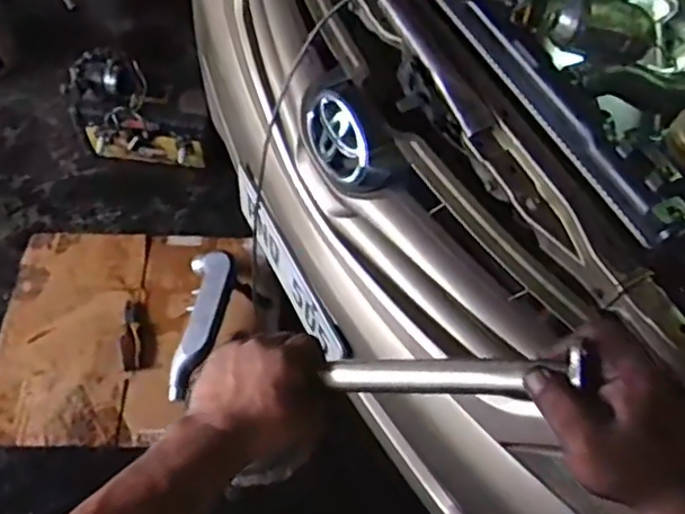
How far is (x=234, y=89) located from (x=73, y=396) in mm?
830

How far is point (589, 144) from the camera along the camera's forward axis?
78.7 cm

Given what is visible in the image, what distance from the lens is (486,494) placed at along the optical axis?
2.872ft

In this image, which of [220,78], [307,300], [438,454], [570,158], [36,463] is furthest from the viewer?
[36,463]

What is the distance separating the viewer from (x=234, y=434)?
1.652 feet

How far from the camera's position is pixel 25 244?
175.2 cm

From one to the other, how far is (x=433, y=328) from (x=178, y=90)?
3.952 feet

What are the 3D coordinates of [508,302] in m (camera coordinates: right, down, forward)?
(0.191, 0.052, 0.788)

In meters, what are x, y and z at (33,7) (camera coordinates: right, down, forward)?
(-0.993, -0.802, 2.205)

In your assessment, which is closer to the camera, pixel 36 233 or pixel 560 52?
pixel 560 52

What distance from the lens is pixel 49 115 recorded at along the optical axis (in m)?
1.926

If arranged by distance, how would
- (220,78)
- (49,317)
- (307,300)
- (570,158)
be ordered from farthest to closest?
1. (49,317)
2. (220,78)
3. (307,300)
4. (570,158)

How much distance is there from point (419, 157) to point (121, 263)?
1123mm

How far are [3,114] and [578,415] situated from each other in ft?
6.439

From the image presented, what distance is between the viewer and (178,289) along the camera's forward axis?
1.722 meters

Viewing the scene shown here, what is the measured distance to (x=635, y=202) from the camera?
75.6 centimetres

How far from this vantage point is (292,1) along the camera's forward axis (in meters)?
1.020

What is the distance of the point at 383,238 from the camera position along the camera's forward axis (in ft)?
2.901

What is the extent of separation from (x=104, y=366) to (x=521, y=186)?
1.132 m

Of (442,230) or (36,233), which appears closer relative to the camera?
(442,230)

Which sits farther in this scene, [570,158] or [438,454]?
[438,454]

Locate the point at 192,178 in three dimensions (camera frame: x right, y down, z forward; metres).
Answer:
(-0.407, -0.212, 1.857)

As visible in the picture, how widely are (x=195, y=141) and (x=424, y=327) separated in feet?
3.740
